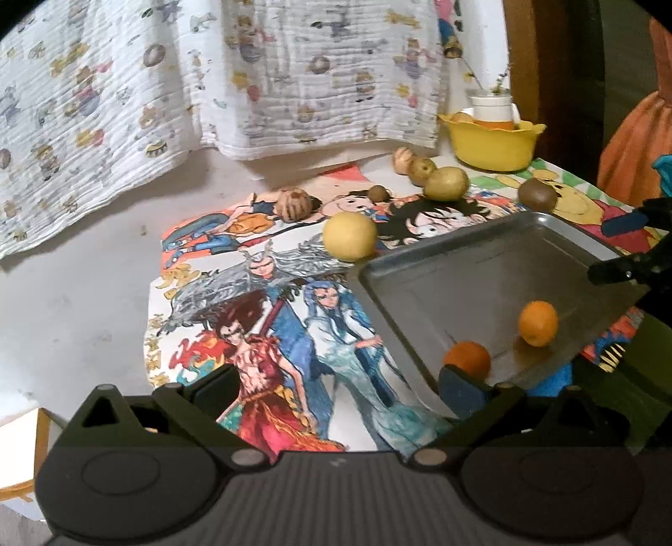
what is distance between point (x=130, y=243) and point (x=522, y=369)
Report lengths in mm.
Straight line: 580mm.
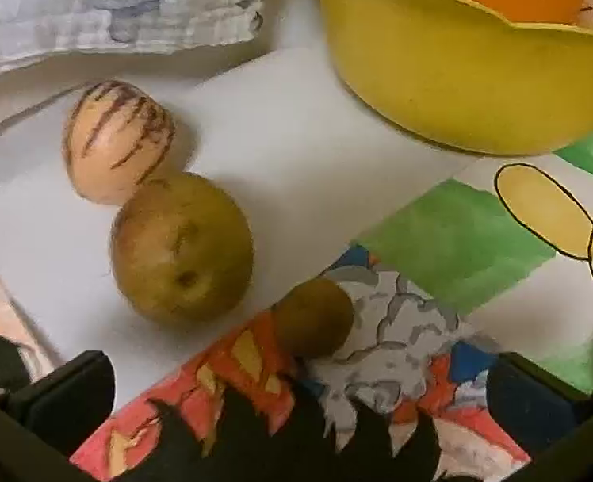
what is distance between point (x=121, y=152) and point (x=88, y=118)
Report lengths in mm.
Straight line: 21mm.
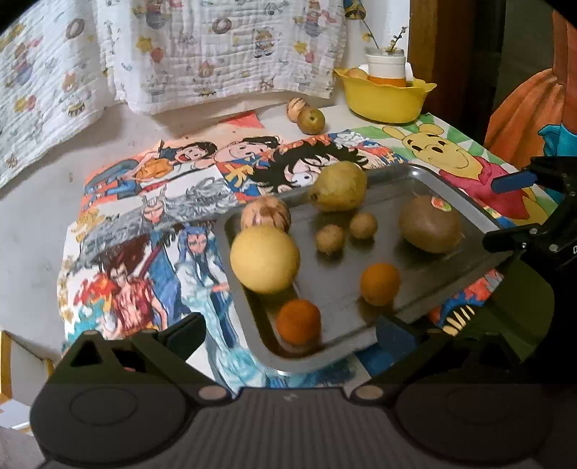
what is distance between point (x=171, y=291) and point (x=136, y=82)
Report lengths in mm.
Straight line: 328mm.
